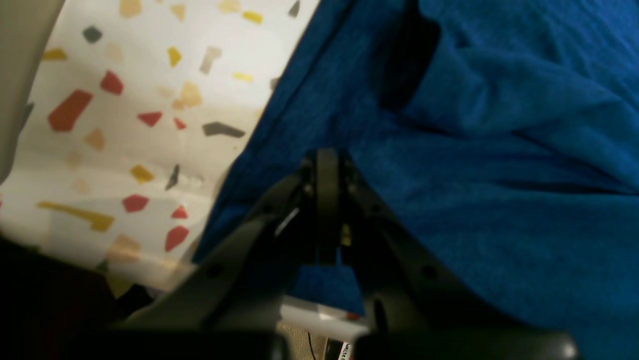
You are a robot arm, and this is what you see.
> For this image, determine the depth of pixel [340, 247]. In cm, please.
Around 10.2 cm
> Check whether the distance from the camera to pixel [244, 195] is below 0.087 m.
No
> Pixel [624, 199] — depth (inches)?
Around 6.1 in
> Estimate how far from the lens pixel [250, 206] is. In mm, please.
Around 132 mm
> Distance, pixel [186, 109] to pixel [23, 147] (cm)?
Around 6.9 cm
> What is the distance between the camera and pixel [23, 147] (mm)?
Around 116 mm
